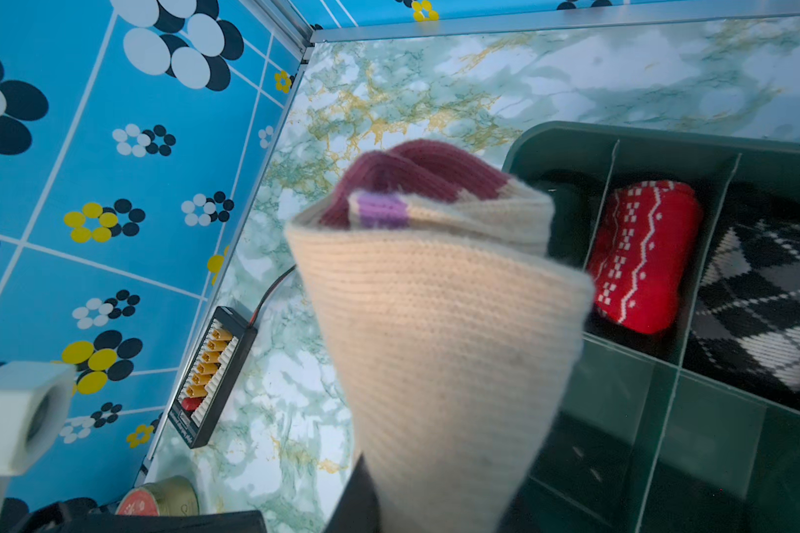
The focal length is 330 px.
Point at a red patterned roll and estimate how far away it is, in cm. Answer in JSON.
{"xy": [642, 258], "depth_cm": 20.4}
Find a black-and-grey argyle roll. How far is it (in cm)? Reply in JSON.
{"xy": [765, 307], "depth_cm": 17.0}
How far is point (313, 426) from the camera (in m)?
0.346
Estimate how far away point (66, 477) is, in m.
0.439
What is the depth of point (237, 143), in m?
0.525
